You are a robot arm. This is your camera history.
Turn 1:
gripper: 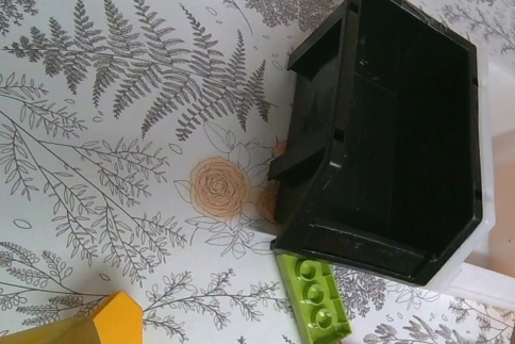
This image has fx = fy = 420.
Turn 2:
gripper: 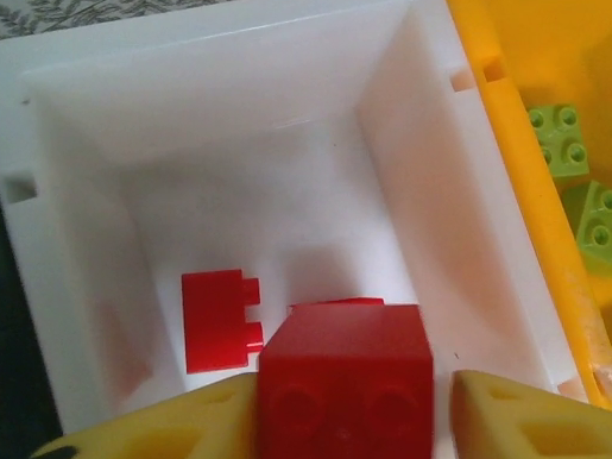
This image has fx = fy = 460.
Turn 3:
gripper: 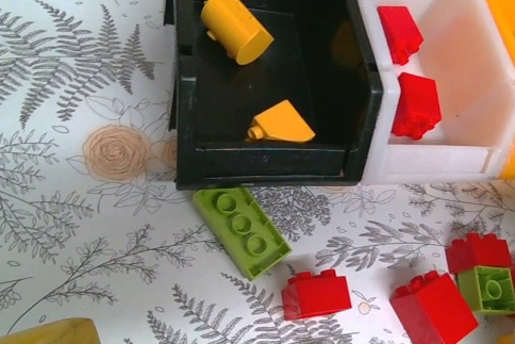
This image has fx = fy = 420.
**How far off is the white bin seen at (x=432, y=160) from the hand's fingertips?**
227 millimetres

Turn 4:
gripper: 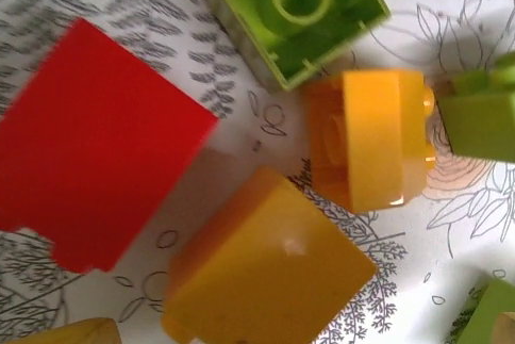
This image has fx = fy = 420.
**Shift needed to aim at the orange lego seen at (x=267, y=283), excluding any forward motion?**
8 millimetres to the left, 13 millimetres up

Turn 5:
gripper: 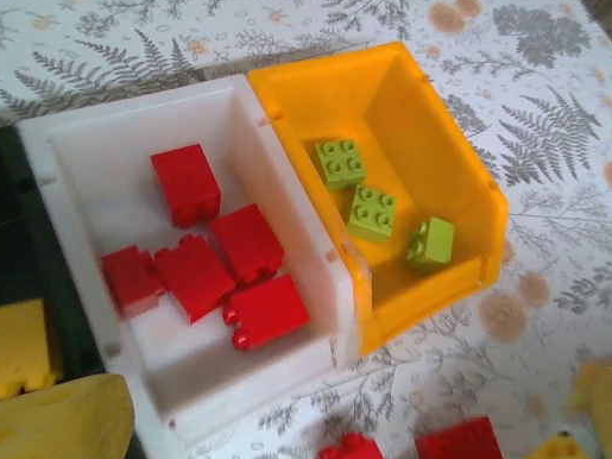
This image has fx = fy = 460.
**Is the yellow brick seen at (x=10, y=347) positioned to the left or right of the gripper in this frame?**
left

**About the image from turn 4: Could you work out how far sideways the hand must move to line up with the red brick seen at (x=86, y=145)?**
41 millimetres to the left

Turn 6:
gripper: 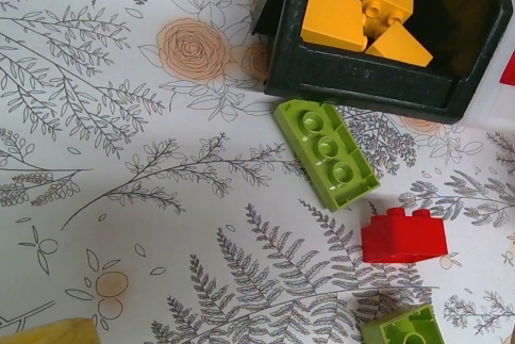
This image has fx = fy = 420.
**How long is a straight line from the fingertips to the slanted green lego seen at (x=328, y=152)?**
146 millimetres

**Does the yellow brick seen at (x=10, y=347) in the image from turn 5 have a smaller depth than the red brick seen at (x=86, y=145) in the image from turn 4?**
no

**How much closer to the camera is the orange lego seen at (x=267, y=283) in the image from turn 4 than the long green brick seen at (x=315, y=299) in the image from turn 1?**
178 millimetres

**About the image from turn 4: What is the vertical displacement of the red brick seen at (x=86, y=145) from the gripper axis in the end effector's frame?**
45 millimetres up

